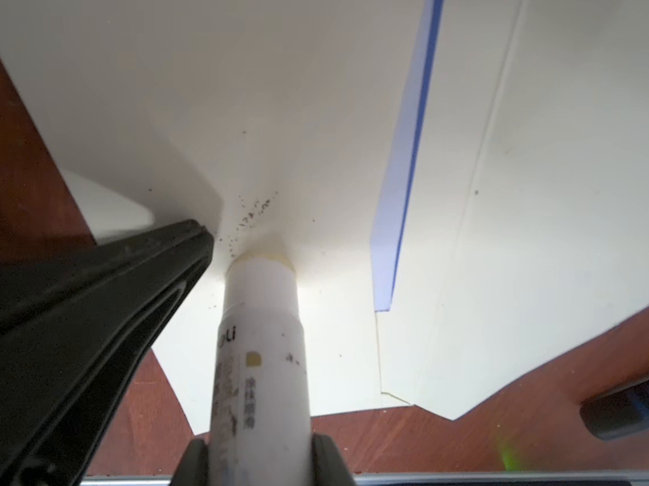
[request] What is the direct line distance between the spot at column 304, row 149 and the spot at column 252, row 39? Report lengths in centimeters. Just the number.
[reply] 2.8
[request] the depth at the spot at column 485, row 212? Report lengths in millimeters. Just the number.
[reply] 127
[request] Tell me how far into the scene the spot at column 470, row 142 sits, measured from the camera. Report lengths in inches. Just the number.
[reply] 4.3
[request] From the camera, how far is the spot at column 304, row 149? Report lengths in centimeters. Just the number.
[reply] 10.0
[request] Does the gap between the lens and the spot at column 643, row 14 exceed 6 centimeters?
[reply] Yes
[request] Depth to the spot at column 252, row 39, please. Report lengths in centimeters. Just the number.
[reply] 8.1
